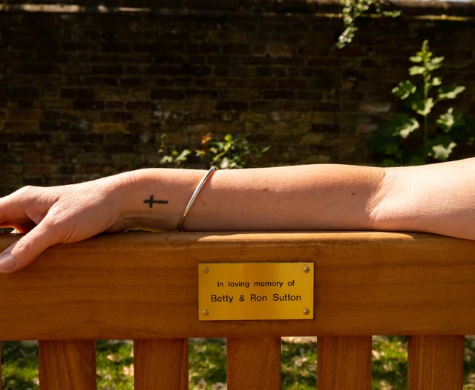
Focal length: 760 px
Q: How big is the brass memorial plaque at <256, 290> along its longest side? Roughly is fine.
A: approximately 100 mm
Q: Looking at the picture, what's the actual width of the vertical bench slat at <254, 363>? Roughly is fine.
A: approximately 48 mm
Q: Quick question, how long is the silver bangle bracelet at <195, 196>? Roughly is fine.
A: approximately 66 mm
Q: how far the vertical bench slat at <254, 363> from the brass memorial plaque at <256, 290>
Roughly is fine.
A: approximately 73 mm
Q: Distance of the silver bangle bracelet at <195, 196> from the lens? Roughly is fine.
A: approximately 694 mm
